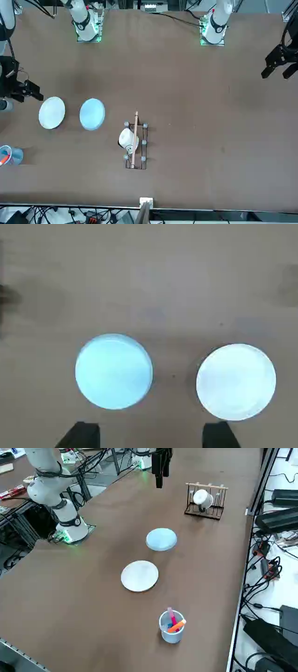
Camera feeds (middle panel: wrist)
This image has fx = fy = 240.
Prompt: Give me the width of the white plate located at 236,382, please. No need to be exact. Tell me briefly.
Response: Something like 7 in.

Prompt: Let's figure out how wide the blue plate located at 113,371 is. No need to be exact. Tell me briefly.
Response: The blue plate located at 113,371: about 7 in.

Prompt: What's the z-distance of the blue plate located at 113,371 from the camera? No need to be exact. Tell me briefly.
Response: Looks like 21 in.

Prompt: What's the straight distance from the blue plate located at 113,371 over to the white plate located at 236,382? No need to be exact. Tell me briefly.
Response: Just about 11 in.

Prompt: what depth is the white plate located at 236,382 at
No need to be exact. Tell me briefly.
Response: Depth: 22 in.

